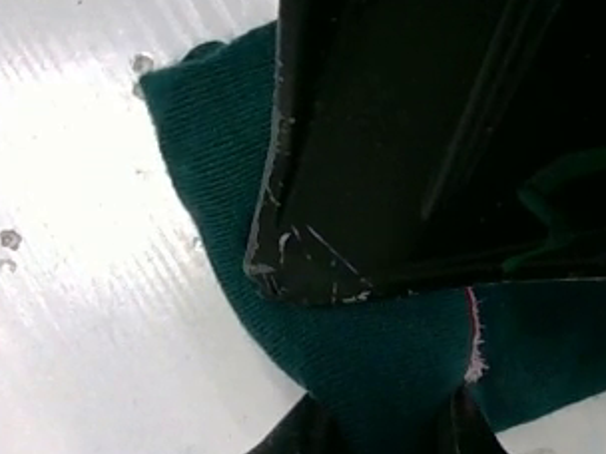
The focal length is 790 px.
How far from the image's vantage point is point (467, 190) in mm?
92

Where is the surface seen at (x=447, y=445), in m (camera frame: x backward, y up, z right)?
(-0.109, -0.031, 0.021)

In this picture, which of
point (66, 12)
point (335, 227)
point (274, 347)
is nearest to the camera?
point (335, 227)

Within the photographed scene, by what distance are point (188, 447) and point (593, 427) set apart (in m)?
0.084

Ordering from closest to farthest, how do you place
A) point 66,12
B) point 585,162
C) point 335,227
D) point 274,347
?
point 585,162 → point 335,227 → point 274,347 → point 66,12

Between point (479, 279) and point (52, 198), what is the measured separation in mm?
94

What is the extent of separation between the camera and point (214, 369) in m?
0.160

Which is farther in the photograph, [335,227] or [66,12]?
[66,12]

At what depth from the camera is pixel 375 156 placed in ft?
0.312

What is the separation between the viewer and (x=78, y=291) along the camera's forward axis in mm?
161

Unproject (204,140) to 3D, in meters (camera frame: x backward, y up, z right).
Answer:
(-0.129, 0.013, -0.015)

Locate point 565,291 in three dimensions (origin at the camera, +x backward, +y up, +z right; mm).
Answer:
(-149, -13, 52)

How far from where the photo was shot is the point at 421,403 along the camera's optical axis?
0.408 ft

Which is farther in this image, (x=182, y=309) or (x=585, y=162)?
(x=182, y=309)

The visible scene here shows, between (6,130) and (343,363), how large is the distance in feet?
0.269

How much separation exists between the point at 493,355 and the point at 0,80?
108 millimetres

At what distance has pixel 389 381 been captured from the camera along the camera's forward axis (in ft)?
0.404

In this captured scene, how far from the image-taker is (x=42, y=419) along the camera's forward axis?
162 millimetres

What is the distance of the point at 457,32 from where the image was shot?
0.260 feet

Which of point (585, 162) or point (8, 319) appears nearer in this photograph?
point (585, 162)

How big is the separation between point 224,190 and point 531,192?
56mm

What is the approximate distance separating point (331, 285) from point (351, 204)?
17 millimetres

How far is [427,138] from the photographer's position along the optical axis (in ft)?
0.293
